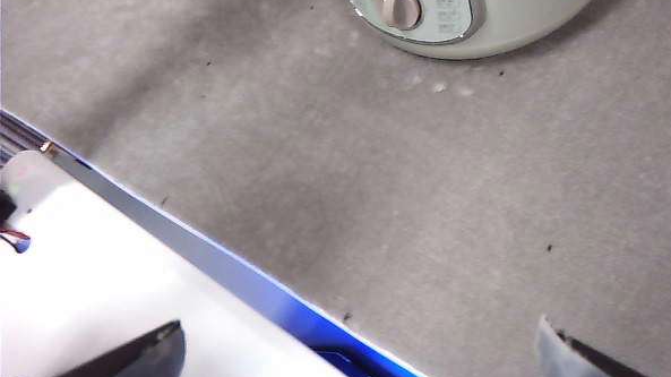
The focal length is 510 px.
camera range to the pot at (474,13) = 37.5 cm
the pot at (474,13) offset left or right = 7.7 cm right
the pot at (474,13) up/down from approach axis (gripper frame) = 8.9 cm up
